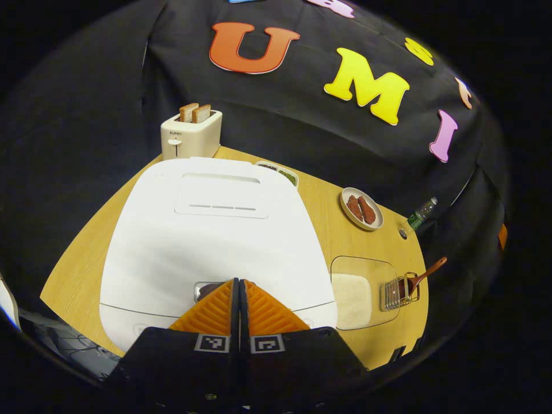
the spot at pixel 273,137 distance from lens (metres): 0.636
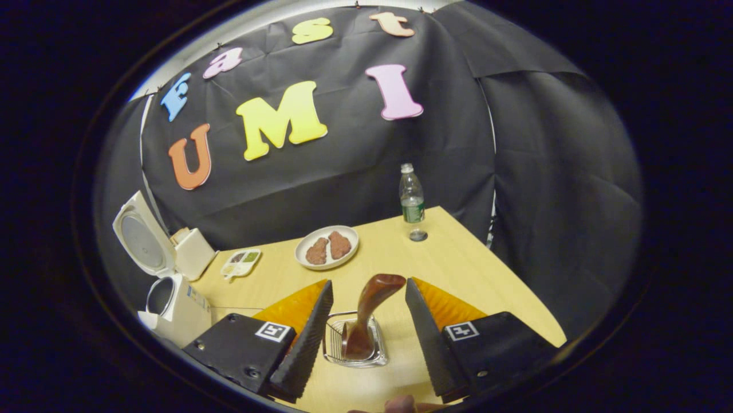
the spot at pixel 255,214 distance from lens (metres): 0.659
